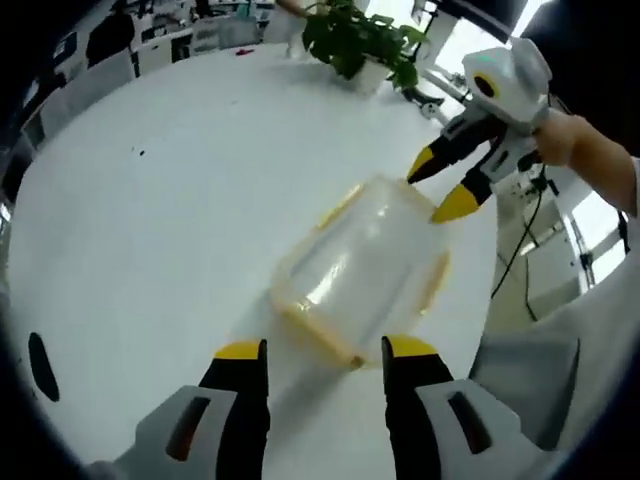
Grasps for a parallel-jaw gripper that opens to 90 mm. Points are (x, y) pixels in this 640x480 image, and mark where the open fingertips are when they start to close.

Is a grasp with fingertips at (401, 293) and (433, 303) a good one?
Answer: No

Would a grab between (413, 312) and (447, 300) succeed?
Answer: No

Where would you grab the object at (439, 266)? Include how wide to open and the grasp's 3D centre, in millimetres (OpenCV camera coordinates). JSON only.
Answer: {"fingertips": [[420, 261], [438, 299]], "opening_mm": 54, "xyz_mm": [129, 49, 237]}

